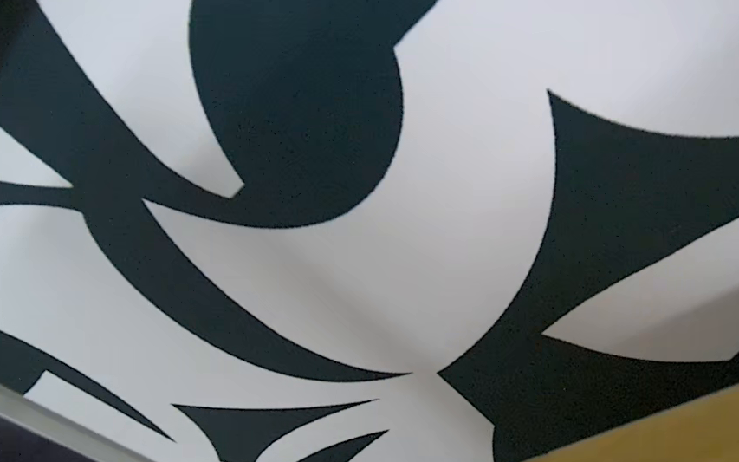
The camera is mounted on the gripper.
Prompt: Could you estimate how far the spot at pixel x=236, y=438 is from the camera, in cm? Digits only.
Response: 33.8

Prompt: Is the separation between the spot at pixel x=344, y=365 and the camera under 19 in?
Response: Yes

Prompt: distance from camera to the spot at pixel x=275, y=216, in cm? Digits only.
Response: 24.3

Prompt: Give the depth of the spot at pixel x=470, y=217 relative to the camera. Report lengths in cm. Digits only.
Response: 22.4

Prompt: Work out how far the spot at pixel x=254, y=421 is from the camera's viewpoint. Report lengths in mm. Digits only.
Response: 326

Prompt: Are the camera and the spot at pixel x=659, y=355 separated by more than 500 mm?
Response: No

